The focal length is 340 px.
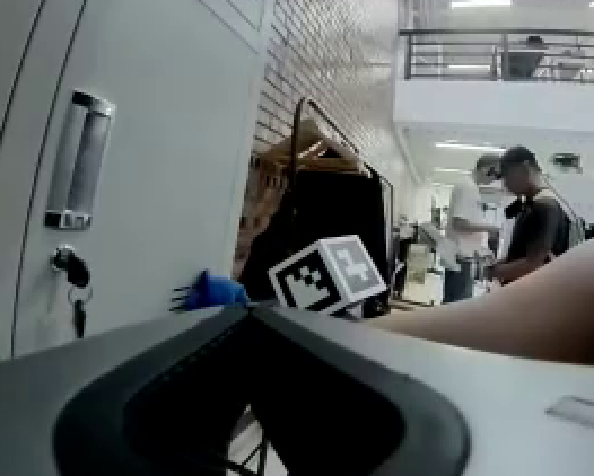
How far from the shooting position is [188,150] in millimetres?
336

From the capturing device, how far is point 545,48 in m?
3.703

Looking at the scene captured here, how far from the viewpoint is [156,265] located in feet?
1.087

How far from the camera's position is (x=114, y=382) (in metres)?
0.069

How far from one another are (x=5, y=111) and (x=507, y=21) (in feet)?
19.774

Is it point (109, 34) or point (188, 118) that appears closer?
point (109, 34)

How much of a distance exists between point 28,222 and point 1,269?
0.038 m

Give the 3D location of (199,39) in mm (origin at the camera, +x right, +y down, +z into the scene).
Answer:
(-102, -210, 310)

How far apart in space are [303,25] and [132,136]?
166.7 centimetres

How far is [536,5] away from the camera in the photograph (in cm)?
386.8

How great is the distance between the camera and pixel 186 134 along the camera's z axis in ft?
1.075

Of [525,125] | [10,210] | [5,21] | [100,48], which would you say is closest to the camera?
[5,21]

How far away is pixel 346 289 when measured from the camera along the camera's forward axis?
1.028 feet

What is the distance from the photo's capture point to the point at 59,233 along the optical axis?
0.223m

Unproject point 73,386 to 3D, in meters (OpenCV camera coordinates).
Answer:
(-0.046, 0.035, 0.064)

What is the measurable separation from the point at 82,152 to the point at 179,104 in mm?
120

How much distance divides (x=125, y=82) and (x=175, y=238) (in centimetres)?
16.9

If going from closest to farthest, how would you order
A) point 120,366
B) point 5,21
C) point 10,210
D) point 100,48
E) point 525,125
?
1. point 120,366
2. point 5,21
3. point 10,210
4. point 100,48
5. point 525,125

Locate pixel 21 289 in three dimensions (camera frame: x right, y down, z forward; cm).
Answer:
(-19.2, 4.8, 20.3)

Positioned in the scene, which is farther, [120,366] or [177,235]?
[177,235]

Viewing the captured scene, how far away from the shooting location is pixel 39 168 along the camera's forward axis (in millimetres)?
194

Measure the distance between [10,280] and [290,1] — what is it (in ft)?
5.509

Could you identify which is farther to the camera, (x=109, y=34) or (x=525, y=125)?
(x=525, y=125)
